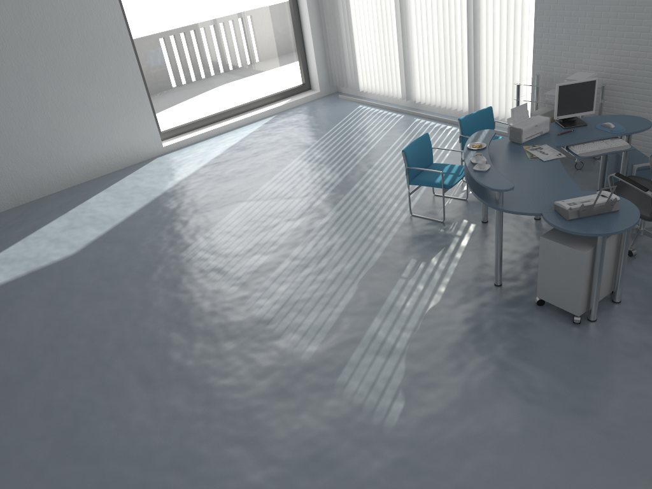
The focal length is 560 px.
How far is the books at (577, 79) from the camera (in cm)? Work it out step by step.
Opposite edges: (566, 78), (592, 78)
Real size ≈ 27.4 cm
Size in the image = 592 - 566 = 26 px
Depth = focal length × real size / size in the image = 560 × 27.4 / 26 = 590.2 cm
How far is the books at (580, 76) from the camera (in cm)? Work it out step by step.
Opposite edges: (566, 77), (596, 75)
Real size ≈ 31.5 cm
Size in the image = √((596 - 566)² + (77 - 75)²) = 30 px
Depth = focal length × real size / size in the image = 560 × 31.5 / 30 = 588.0 cm
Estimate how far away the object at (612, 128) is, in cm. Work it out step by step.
Opposite edges: (596, 126), (625, 129)
Real size ≈ 26.7 cm
Size in the image = √((625 - 596)² + (129 - 126)²) = 29 px
Depth = focal length × real size / size in the image = 560 × 26.7 / 29 = 515.6 cm
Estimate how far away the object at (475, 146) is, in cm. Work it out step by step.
Opposite edges: (467, 146), (486, 145)
Real size ≈ 16.6 cm
Size in the image = √((486 - 467)² + (146 - 145)²) = 19 px
Depth = focal length × real size / size in the image = 560 × 16.6 / 19 = 489.3 cm
